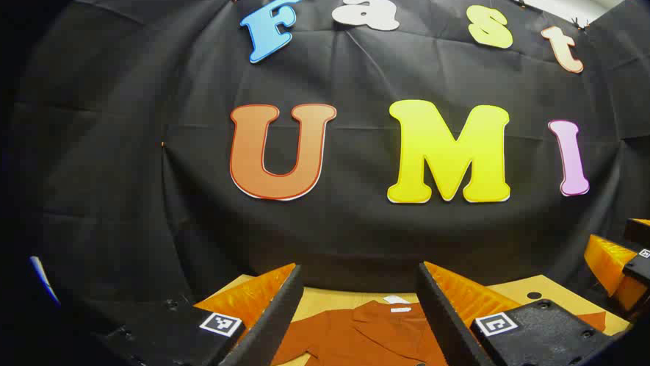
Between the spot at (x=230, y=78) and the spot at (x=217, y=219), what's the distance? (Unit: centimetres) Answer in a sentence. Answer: They're about 54.2 cm apart.
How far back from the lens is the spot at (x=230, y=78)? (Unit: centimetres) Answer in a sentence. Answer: The spot at (x=230, y=78) sits about 70.4 cm away.
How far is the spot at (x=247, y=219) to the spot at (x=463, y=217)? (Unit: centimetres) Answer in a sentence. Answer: The distance is about 62.1 cm.
